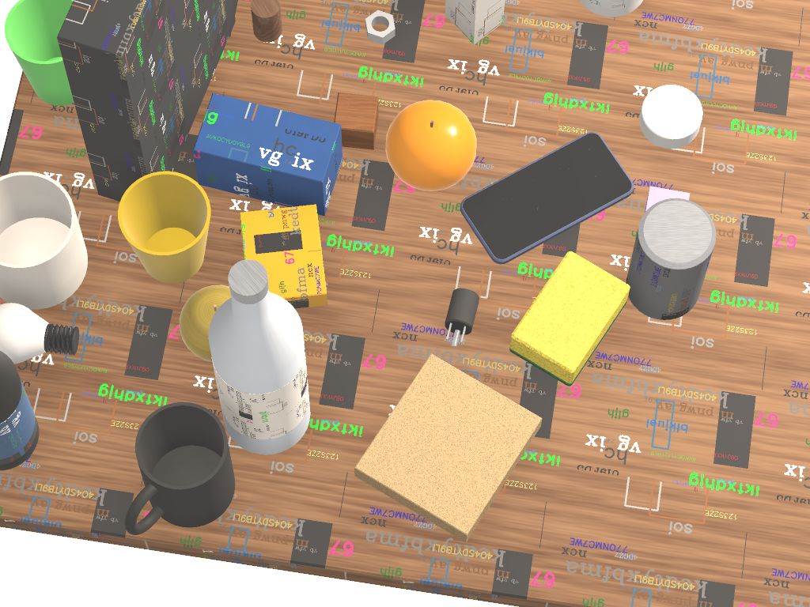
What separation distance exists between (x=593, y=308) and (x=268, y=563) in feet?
1.176

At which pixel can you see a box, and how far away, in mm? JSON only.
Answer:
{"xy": [140, 80], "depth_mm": 1977}

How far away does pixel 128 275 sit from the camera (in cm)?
214.8

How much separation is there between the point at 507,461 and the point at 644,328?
7.23 inches

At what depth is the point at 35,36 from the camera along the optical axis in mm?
2188

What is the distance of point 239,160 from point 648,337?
0.393m

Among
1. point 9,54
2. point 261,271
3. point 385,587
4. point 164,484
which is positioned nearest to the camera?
point 261,271

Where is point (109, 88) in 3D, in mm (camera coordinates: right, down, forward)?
(-241, -175, 1962)

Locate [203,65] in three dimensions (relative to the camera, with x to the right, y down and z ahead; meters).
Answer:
(-0.182, -0.215, 2.178)

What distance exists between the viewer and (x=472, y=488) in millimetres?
2048

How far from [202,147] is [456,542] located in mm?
413

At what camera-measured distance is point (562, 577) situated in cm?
204.3

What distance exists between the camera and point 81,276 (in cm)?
213.5

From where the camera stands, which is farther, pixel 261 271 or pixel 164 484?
pixel 164 484

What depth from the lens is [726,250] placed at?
216.0cm

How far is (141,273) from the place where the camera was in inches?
84.59

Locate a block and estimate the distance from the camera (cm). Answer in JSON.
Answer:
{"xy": [357, 119], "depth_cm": 216.7}

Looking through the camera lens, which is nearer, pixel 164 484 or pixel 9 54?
pixel 164 484

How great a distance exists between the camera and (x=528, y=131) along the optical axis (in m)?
2.205
